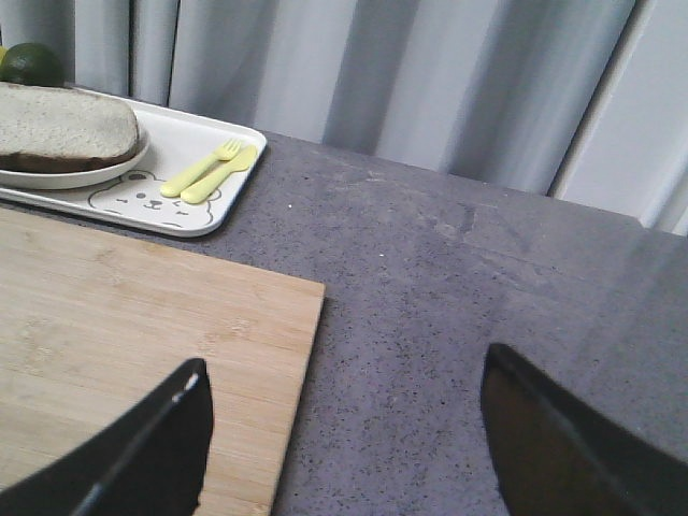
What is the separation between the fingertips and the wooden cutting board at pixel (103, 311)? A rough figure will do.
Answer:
30 cm
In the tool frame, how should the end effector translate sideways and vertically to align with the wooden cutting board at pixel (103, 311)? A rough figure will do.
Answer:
17 cm left, then 10 cm down
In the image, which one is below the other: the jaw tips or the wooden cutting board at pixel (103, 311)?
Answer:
the jaw tips
